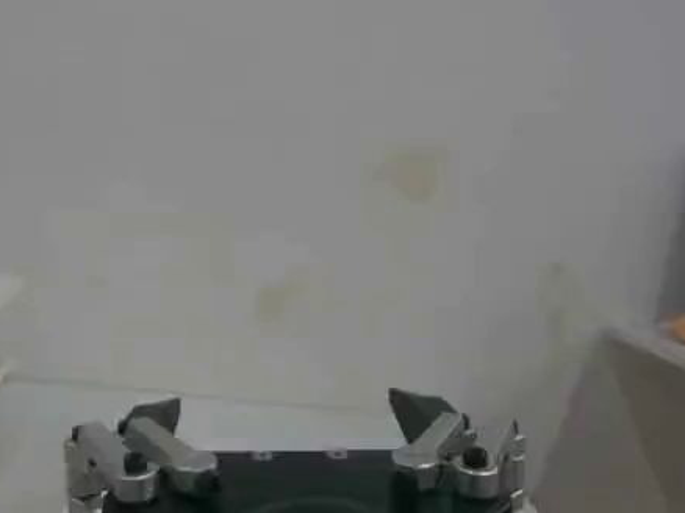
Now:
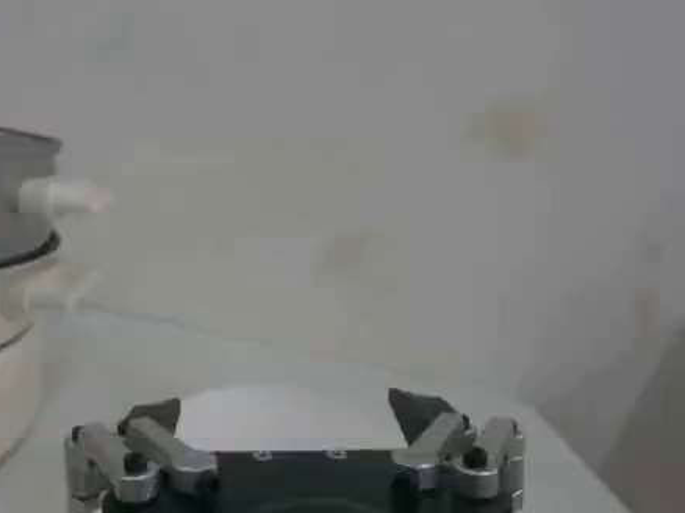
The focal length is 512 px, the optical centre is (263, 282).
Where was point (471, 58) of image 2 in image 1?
[371, 115]
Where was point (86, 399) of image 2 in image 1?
[21, 481]
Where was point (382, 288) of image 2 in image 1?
[314, 334]
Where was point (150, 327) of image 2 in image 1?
[91, 394]
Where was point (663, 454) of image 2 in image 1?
[594, 463]
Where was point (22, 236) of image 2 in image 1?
out of view
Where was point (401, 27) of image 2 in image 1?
[303, 91]
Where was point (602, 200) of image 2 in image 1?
[506, 234]
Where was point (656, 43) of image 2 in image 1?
[531, 91]
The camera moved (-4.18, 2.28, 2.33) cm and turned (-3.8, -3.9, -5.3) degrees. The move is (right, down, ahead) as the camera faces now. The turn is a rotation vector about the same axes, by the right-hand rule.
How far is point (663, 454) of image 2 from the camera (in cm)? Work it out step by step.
Same point in image 1: (594, 463)
Lens distortion: too large to triangulate
Estimated depth ≈ 65.6 cm
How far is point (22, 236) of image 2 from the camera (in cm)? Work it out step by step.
Same point in image 1: out of view, so can't triangulate
Estimated depth ≈ 31.0 cm
